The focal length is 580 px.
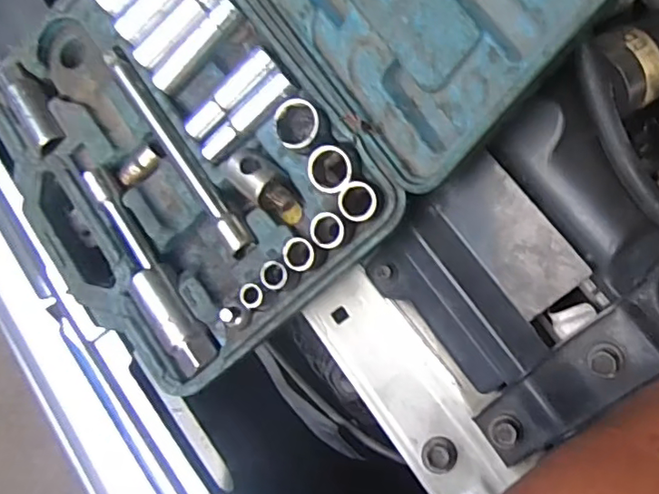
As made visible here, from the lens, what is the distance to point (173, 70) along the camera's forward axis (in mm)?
346

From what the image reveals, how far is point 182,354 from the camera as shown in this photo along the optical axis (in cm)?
32.8

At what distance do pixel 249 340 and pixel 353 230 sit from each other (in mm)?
83

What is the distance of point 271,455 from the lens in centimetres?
46.4

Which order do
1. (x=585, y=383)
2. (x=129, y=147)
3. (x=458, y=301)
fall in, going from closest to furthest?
1. (x=585, y=383)
2. (x=458, y=301)
3. (x=129, y=147)

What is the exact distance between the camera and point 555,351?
280 millimetres

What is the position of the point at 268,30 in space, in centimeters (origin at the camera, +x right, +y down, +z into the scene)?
(-3.2, -11.8, 32.3)

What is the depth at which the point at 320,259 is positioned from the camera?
30.1cm

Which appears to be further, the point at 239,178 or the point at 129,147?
the point at 129,147

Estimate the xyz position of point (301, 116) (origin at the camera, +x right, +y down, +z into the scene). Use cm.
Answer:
(-1.4, -7.0, 31.4)

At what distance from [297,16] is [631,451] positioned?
0.26 m

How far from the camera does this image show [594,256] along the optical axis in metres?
0.28

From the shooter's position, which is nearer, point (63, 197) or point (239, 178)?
point (239, 178)

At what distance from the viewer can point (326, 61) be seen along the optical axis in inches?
12.06

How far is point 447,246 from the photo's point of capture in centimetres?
30.9

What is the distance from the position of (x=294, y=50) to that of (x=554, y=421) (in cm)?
23.8

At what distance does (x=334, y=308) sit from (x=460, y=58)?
6.19 inches

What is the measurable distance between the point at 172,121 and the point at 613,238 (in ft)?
0.82

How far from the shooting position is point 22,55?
39.1 centimetres

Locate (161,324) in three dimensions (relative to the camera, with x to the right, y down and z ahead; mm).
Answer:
(-91, 43, 331)

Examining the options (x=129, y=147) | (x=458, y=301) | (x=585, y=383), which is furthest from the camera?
(x=129, y=147)

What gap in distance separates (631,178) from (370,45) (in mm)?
142
